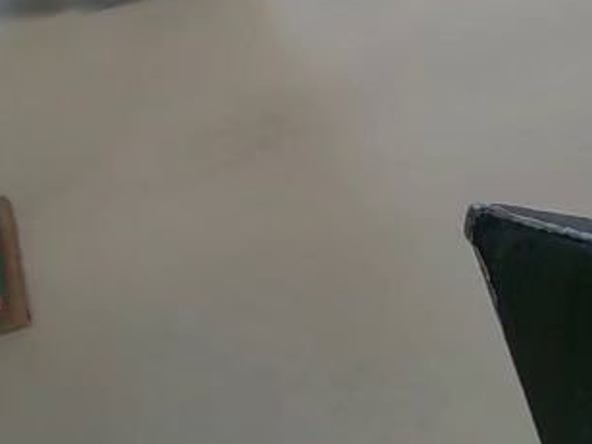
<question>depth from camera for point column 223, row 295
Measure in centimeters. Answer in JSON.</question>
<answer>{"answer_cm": 23.6}</answer>
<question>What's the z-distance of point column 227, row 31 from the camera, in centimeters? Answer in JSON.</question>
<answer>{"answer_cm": 30.3}</answer>
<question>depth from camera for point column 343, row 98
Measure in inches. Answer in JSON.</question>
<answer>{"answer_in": 11.2}</answer>
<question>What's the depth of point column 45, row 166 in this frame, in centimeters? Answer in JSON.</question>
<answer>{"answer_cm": 25.7}</answer>
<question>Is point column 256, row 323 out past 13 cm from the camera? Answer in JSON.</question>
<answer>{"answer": true}</answer>
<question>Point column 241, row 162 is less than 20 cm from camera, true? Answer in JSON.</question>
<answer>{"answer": false}</answer>
